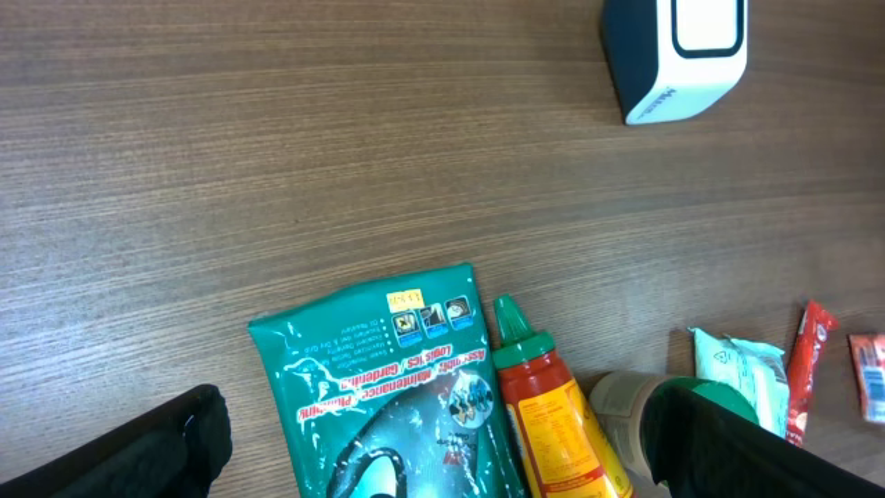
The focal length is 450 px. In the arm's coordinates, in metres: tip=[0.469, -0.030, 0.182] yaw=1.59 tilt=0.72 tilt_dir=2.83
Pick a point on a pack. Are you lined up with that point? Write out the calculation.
Pack: pixel (376, 357)
Where the gripper would land if it went straight down: (360, 370)
Gap right in the image: about 0.009 m
Gap up in the image: about 0.008 m
Image right, in the arm's axes = (cos(yaw), sin(yaw)) = (cos(1.59), sin(1.59)) = (-0.019, 1.000)
Image up, in the arm's axes = (-sin(yaw), cos(yaw)) = (-1.000, -0.019)
Move = gap right * image right + gap up * image up = 0.009 * (-0.019, 1.000) + 0.008 * (-1.000, -0.019) = (-0.008, 0.009) m
New position = tip + move = (0.469, -0.030) + (-0.008, 0.009) = (0.461, -0.021) m
Length of the move = sqrt((-0.008)^2 + 0.009^2) = 0.012 m
Lined up (within 0.02 m)? 0.012 < 0.02, so yes
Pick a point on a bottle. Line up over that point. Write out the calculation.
Bottle: pixel (570, 458)
Where the gripper would land if it went straight down: (360, 370)
Gap right in the image: about 0.117 m
Gap up in the image: about -0.048 m
Image right, in the arm's axes = (cos(yaw), sin(yaw)) = (cos(1.59), sin(1.59)) = (-0.019, 1.000)
Image up, in the arm's axes = (-sin(yaw), cos(yaw)) = (-1.000, -0.019)
Move = gap right * image right + gap up * image up = 0.117 * (-0.019, 1.000) + (-0.048) * (-1.000, -0.019) = (0.046, 0.118) m
New position = tip + move = (0.469, -0.030) + (0.046, 0.118) = (0.515, 0.088) m
Length of the move = sqrt(0.046^2 + 0.118^2) = 0.127 m
Lined up to begin with (within 0.02 m)? 0.127 >= 0.02, so no
